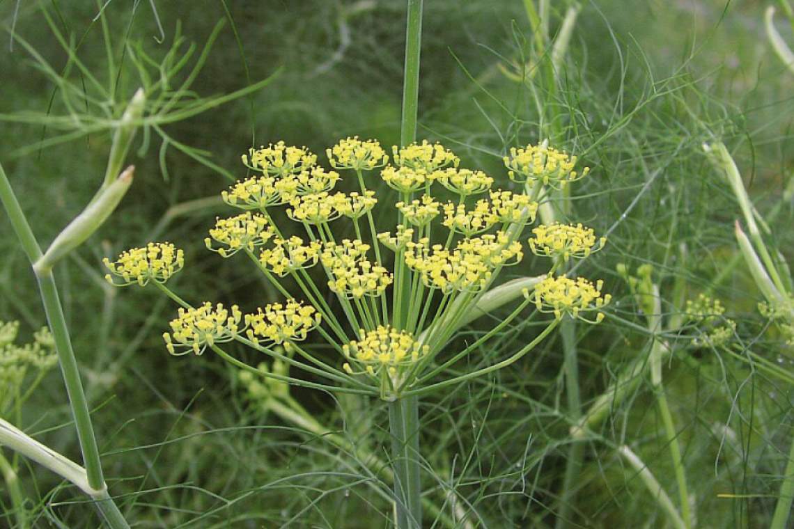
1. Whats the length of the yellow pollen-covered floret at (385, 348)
15 mm
